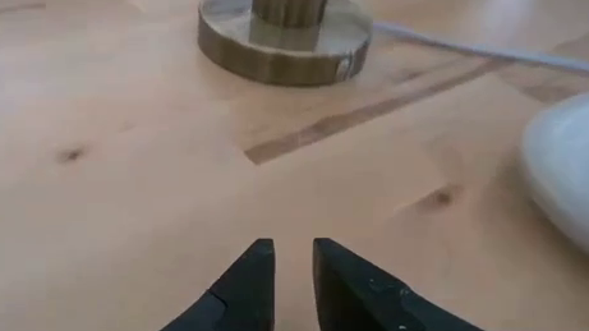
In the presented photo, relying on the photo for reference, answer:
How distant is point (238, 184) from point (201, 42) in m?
0.100

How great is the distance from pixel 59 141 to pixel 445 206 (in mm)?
156

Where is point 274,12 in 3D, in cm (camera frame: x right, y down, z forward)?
(-1.1, -8.0, 22.1)

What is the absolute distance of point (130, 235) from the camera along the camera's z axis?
0.433 ft

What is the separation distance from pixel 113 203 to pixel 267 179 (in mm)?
58

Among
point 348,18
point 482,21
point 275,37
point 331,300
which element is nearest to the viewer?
point 331,300

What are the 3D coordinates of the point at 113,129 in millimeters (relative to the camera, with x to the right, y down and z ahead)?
(-75, -15, 165)

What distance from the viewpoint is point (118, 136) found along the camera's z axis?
0.163 metres

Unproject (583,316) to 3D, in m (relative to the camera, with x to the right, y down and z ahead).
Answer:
(0.097, 0.051, 0.147)

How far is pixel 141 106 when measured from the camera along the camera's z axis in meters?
0.179

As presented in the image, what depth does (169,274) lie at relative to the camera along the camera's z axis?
125 millimetres

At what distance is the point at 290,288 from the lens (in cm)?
13.1

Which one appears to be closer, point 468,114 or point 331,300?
point 331,300

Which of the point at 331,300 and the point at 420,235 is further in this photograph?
the point at 420,235

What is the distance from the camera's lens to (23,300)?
109 millimetres

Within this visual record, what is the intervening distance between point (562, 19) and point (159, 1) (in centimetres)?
29.7

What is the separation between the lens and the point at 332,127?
0.194m

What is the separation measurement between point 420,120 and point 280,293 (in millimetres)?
122

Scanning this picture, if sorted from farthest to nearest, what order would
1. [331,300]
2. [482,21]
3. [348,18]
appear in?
1. [482,21]
2. [348,18]
3. [331,300]

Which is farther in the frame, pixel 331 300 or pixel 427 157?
pixel 427 157

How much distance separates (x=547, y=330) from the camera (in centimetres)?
14.0

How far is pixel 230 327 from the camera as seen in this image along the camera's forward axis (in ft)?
0.193
